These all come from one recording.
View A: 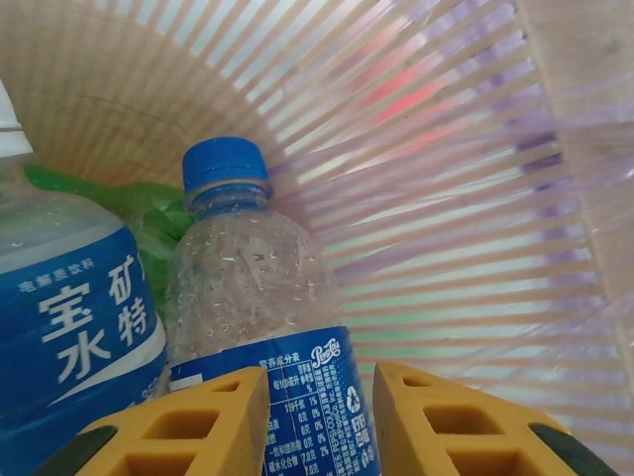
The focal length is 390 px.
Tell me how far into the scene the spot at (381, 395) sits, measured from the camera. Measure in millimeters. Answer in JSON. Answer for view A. {"estimate_mm": 83}
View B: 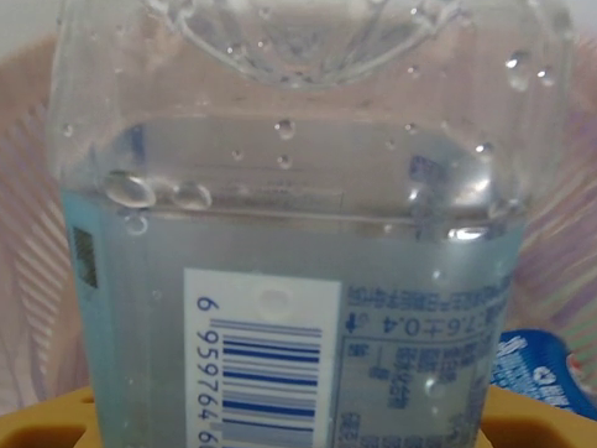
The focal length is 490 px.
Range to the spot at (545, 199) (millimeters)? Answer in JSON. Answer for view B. {"estimate_mm": 213}
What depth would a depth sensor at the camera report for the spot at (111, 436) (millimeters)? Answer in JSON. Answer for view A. {"estimate_mm": 61}
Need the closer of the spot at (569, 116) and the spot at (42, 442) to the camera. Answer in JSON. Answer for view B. {"estimate": "spot at (42, 442)"}
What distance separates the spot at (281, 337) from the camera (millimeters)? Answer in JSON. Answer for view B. {"estimate_mm": 51}
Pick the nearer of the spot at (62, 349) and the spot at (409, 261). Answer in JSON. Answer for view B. {"estimate": "spot at (409, 261)"}
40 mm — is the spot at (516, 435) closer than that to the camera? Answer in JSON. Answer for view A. {"estimate": false}
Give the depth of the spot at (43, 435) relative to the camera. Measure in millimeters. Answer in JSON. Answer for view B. {"estimate_mm": 67}
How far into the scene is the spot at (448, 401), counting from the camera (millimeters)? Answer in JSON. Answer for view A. {"estimate_mm": 71}
